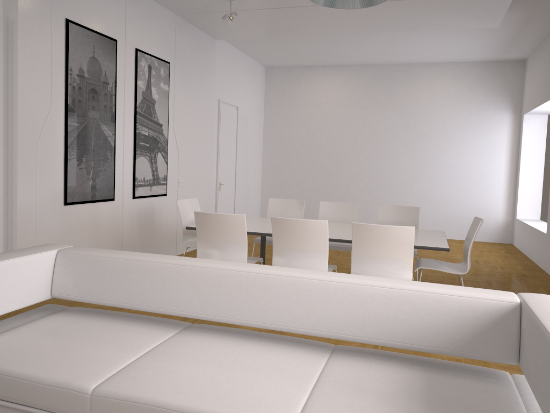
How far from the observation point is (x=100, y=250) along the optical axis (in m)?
2.54

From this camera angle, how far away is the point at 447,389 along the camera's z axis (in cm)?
180

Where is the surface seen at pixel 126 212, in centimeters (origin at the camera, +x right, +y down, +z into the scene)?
(-175, 18, 561)

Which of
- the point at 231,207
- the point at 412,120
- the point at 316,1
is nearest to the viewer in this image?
the point at 316,1

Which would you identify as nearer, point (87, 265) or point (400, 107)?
point (87, 265)

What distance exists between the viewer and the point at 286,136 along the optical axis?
10476 mm

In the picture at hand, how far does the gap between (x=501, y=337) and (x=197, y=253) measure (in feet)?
9.21

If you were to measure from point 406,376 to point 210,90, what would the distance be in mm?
6356

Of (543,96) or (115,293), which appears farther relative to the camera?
(543,96)

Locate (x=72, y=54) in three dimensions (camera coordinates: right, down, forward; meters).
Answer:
(-1.96, -1.38, 4.60)

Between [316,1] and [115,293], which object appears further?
[316,1]

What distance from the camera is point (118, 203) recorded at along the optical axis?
545cm

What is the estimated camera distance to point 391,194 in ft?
32.4

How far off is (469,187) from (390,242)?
6.51 m

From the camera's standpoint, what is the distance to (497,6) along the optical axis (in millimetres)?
5663

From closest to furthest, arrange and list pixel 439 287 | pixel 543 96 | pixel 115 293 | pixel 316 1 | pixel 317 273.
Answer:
pixel 439 287, pixel 317 273, pixel 115 293, pixel 316 1, pixel 543 96

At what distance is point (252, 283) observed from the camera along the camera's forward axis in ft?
7.22

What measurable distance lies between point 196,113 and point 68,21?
277 cm

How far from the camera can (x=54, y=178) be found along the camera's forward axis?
4492 mm

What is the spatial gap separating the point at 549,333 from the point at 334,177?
28.7ft

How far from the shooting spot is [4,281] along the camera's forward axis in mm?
2238

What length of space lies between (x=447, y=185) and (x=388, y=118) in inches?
71.0

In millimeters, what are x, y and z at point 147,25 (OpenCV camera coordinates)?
(-1553, -2087, 5820)
